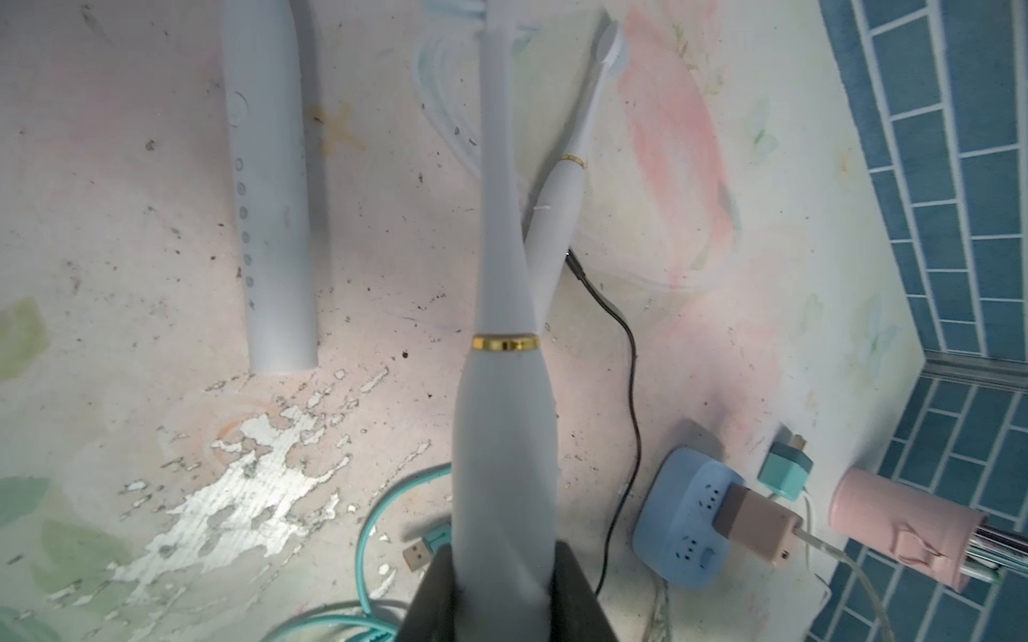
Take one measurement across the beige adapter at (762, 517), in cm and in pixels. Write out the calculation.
Actual size ≈ 3.9 cm
Opposite edges: (746, 548), (771, 500)
Size in the image = √((771 - 746)² + (548 - 500)²) = 54 px
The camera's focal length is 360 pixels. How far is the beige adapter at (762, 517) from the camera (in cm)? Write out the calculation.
Distance from the camera = focal length · actual size / size in the image = 360 · 3.9 / 54 = 26.0 cm
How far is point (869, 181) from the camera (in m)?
0.392
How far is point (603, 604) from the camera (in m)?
0.294
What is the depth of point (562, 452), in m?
0.246
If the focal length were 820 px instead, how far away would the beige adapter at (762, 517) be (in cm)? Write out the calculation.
Distance from the camera = focal length · actual size / size in the image = 820 · 3.9 / 54 = 59.2 cm
